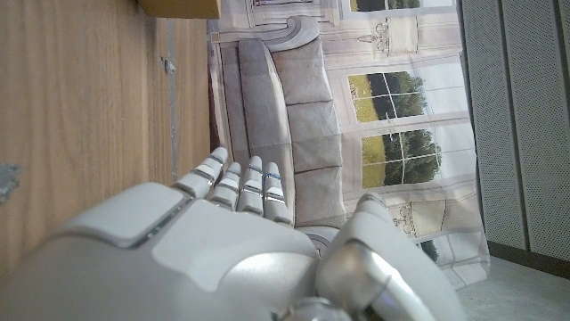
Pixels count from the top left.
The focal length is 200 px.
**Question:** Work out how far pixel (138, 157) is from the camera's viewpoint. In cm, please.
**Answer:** 21.8

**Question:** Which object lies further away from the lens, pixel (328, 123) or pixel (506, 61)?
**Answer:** pixel (506, 61)

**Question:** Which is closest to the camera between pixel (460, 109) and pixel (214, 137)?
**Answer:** pixel (214, 137)

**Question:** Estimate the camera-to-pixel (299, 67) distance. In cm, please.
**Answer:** 60.9

